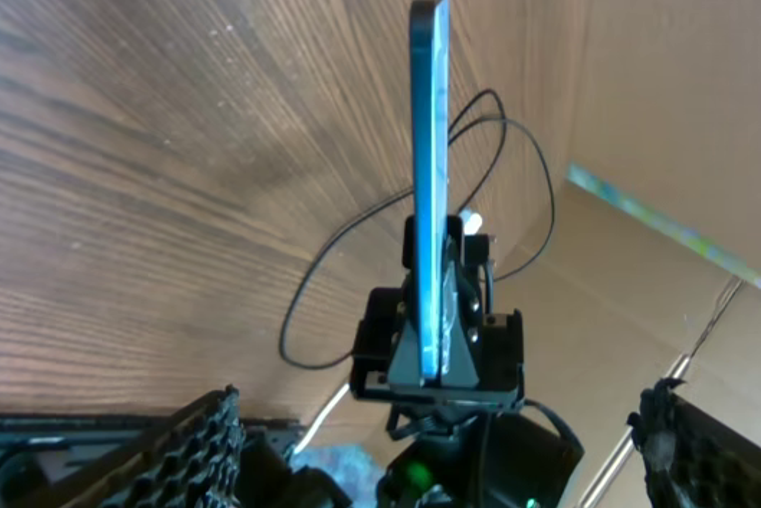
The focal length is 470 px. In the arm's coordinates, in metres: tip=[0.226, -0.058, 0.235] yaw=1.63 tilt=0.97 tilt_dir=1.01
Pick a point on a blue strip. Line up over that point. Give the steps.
Blue strip: pixel (427, 179)
Where the gripper would land: left of the picture
Offset right in the picture ≈ 0.068 m
Offset up in the picture ≈ -0.022 m
Picture right, in the arm's axes = (cos(yaw), sin(yaw)) = (cos(1.63), sin(1.63)) = (-0.059, 0.998)
Picture up, in the arm's axes = (-sin(yaw), cos(yaw)) = (-0.998, -0.059)
Move = offset right · picture right + offset up · picture up = 0.068 · (-0.059, 0.998) + (-0.022) · (-0.998, -0.059) = (0.018, 0.069) m
New position = tip + move = (0.226, -0.058) + (0.018, 0.069) = (0.244, 0.011) m
Distance to move = √(0.018² + 0.069²) = 0.071 m
Lined up to begin with (within 0.02 m)? 0.071 ≥ 0.02, so no
